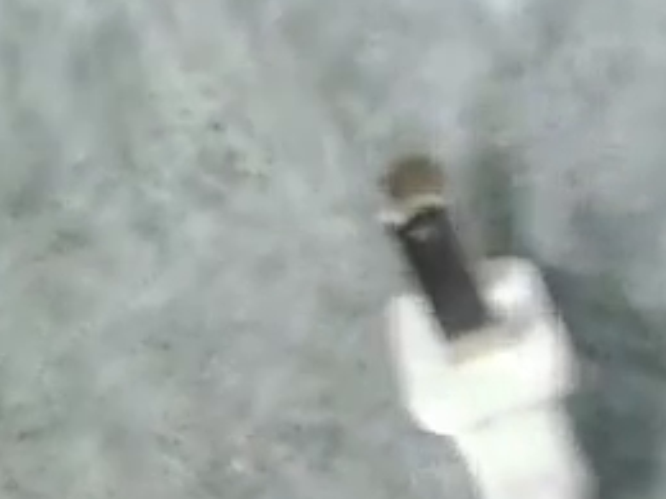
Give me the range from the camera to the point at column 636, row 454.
118 mm

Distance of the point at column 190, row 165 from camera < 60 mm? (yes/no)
no

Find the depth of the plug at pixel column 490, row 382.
101 mm

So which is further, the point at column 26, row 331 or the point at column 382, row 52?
the point at column 26, row 331

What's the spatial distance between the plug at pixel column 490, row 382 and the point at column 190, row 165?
44 mm

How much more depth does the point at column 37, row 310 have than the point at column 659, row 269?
35 mm

